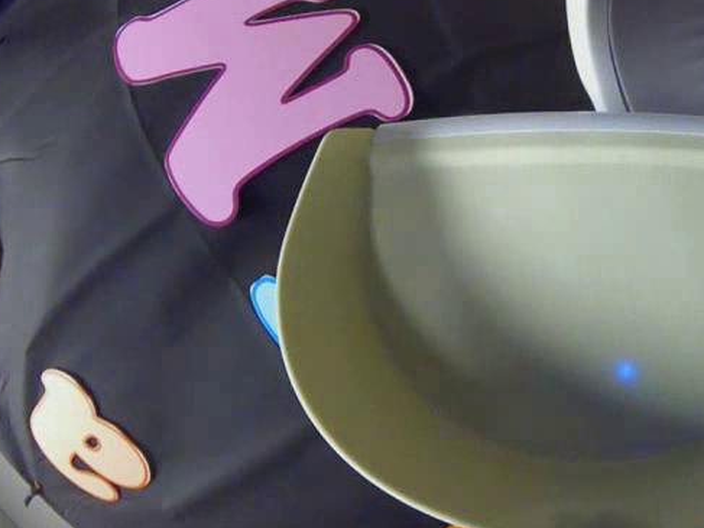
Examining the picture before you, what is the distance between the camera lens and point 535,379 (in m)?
0.128

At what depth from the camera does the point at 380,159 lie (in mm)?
172

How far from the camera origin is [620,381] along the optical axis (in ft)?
0.374

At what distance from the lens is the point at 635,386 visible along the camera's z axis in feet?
0.364

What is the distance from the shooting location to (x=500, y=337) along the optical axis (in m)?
0.136

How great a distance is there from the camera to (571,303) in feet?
0.418

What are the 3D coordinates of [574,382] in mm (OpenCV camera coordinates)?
(64, 40, 121)

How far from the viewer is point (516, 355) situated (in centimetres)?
13.3

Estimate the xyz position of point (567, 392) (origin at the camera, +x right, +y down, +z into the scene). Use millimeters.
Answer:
(62, 43, 122)

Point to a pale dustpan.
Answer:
(593,284)

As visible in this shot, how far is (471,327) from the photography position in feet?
0.465

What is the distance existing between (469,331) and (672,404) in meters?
0.068
